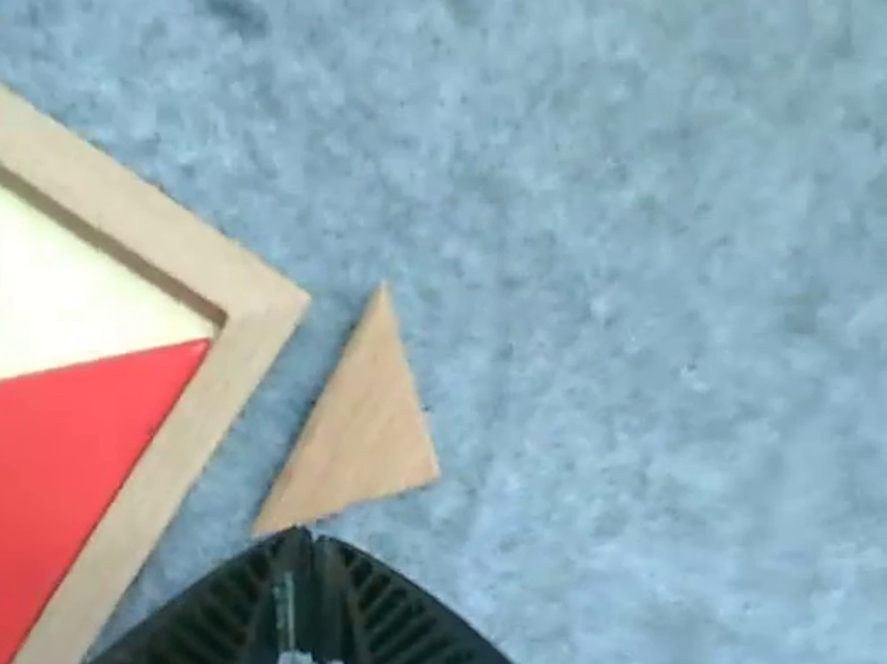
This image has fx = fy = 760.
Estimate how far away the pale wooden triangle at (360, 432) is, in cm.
13.6
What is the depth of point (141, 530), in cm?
12.7
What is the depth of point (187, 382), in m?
0.123
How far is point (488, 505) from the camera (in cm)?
14.0
